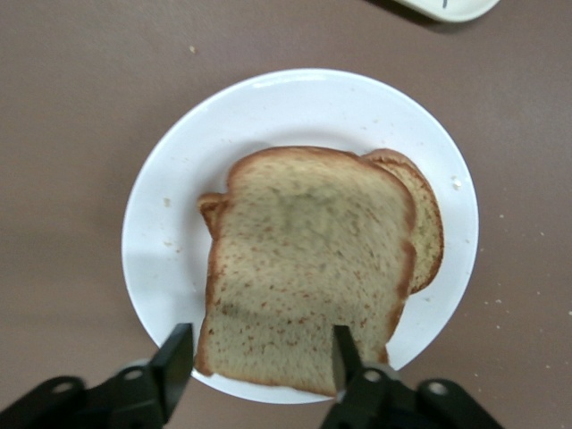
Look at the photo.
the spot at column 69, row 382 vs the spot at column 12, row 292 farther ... The spot at column 12, row 292
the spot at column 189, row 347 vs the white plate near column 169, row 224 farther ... The white plate near column 169, row 224
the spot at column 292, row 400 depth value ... 0.249 m
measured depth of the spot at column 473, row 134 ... 0.243 m
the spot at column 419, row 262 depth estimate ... 0.224 m
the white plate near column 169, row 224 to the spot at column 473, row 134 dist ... 0.215 m
